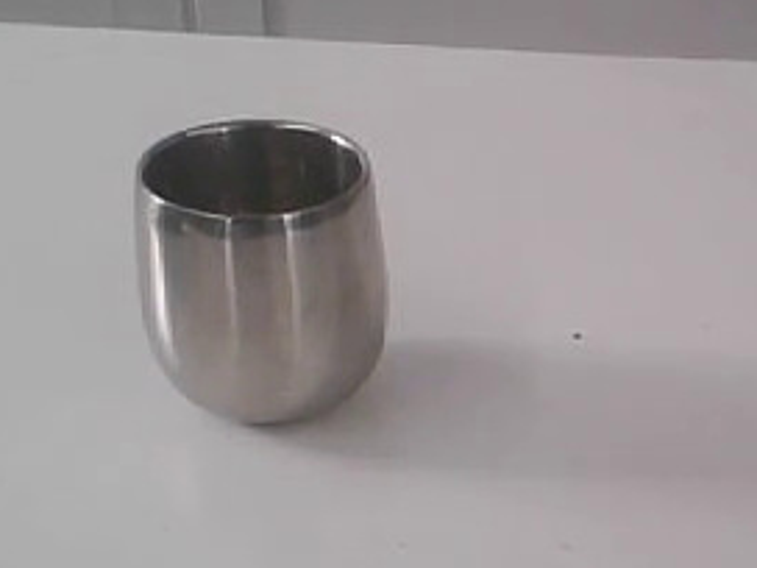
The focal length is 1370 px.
Guess how far the small steel cup is from the lens.
a: 9.9 centimetres
b: 5.0 centimetres
c: 19.6 centimetres
d: 38.5 centimetres
=> d
I need the width of the small steel cup.
a: 7.3 centimetres
b: 12.9 centimetres
=> a
